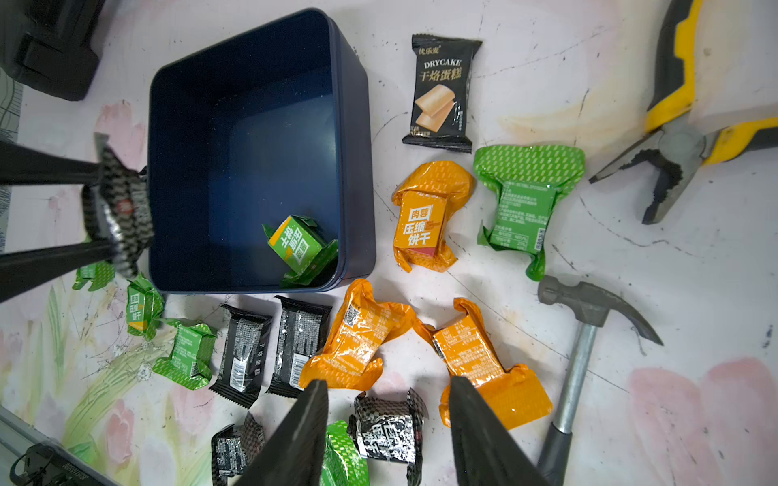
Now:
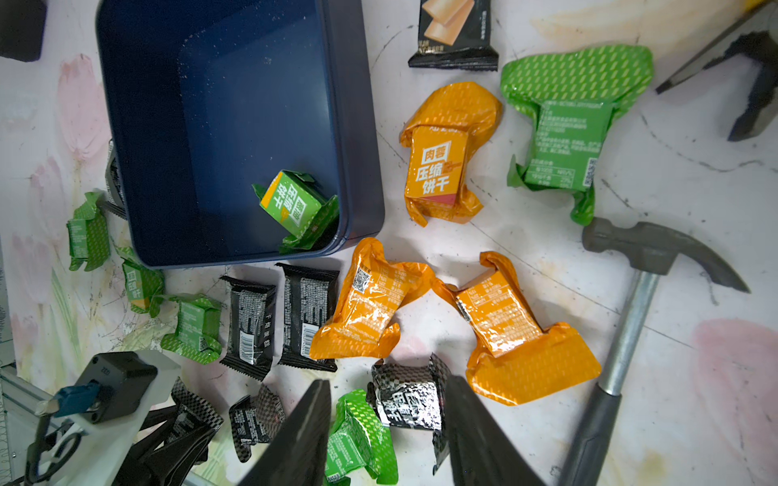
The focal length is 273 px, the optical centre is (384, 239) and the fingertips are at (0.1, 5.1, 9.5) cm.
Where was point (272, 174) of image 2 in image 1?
[281, 217]
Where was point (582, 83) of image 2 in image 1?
[535, 170]
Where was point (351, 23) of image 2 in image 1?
[359, 108]
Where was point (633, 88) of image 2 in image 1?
[571, 178]
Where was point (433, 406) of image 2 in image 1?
[408, 439]
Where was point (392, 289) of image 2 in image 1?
[378, 325]
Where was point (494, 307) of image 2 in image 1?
[464, 347]
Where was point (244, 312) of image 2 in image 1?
[239, 340]
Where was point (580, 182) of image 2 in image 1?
[532, 246]
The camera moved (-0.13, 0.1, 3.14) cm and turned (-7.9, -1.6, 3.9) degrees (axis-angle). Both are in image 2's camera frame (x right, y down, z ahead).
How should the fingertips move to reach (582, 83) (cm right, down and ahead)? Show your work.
Same point in image 1: (535, 170)
Lens distortion: small
Without the rotation = (535, 170) rotated by (7.9, 1.6, -3.9) degrees = (546, 115)
Parallax in x = 546 - 582 = -36 px
Pixels from centre = 546 - 384 = 162 px
Depth = (focal length * move right - pixels from centre * move ahead) / parallax = (273 * (-0.13) - 162 * 3.14) / (-36) = (-35.49 - 508.68) / (-36) = -544.17 / (-36) = 15.1 cm
Right of the camera ~ 11.0 cm
Down from the camera ~ -8.0 cm
From the fingertips = (right, down, depth) - fingertips = (11.0, -8.0, 15.1) - (0.1, 5.1, 9.5) = (10.9, -13.1, 5.6) cm
Is that point where the fingertips would close? no
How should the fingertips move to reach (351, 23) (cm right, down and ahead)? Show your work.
Same point in image 1: (359, 108)
Lens distortion: small, but non-square pixels can throw off triangulation
Depth by eye ~ 16.8 cm
Right of the camera ~ -2.0 cm
Down from the camera ~ -12.4 cm
From the fingertips = (right, down, depth) - fingertips = (-2.0, -12.4, 16.8) - (0.1, 5.1, 9.5) = (-2.1, -17.5, 7.3) cm
Is that point where the fingertips would close? no
